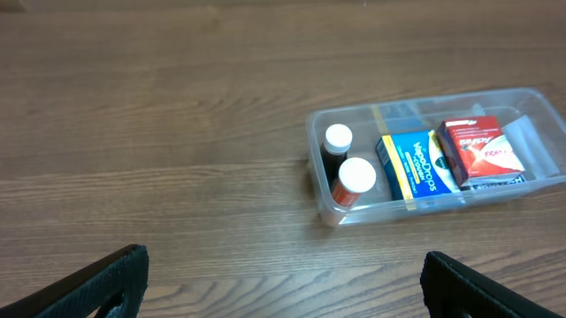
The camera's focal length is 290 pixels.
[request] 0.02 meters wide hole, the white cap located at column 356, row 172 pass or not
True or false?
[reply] False.
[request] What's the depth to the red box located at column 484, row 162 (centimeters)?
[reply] 35.6 centimeters.
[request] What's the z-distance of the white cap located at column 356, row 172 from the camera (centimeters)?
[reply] 26.9 centimeters.
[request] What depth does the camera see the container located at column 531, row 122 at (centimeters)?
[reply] 38.9 centimeters.
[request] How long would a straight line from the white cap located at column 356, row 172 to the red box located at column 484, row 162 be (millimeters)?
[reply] 202 millimeters.
